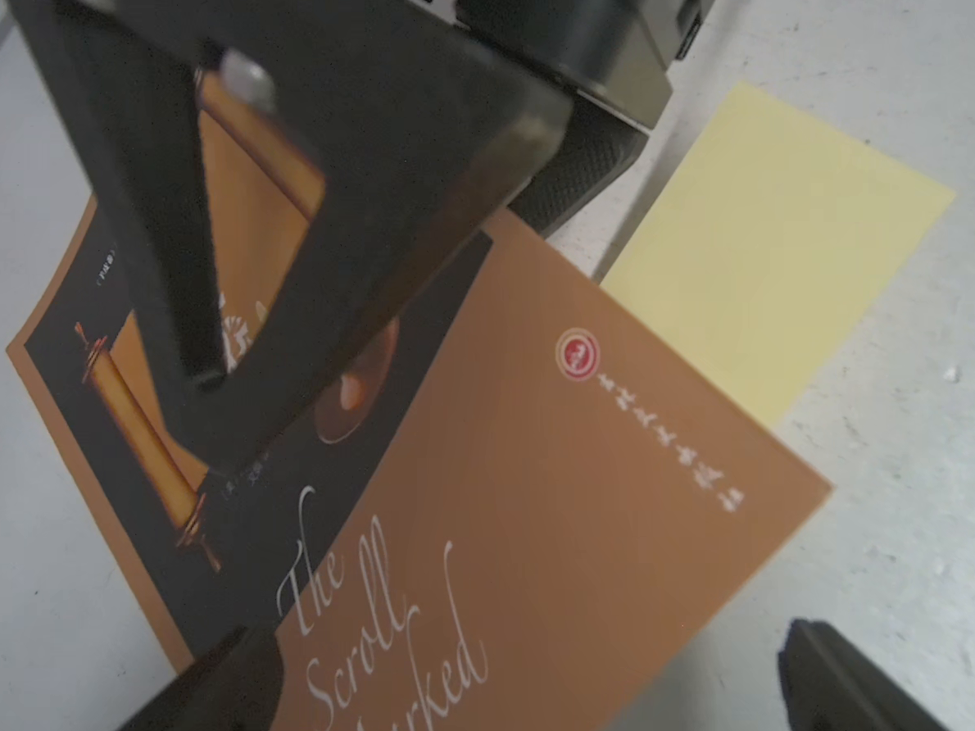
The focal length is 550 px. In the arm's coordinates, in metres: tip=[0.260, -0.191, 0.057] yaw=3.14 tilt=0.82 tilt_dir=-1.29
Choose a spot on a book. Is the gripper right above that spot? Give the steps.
Book: pixel (506, 484)
Spot straight below the gripper: (523, 587)
Error right in the image ≈ 0.005 m, after correcting for the viewing angle (in raw pixels, the point is left of the landing spot)
Error up in the image ≈ 0.022 m
Image right, in the arm's axes = (cos(yaw), sin(yaw)) = (cos(3.14), sin(3.14)) = (-1.000, 0.002)
Image up, in the arm's axes = (-sin(yaw), cos(yaw)) = (-0.002, -1.000)
Move = error right · image right + error up · image up = 0.005 · (-1.000, 0.002) + 0.022 · (-0.002, -1.000) = (-0.005, -0.022) m
Goal = tip + move = (0.260, -0.191) + (-0.005, -0.022) = (0.255, -0.213) m
Distance to move = √((-0.005)² + (-0.022)²) = 0.023 m
Lined up (within 0.02 m)? 0.023 ≥ 0.02, so no
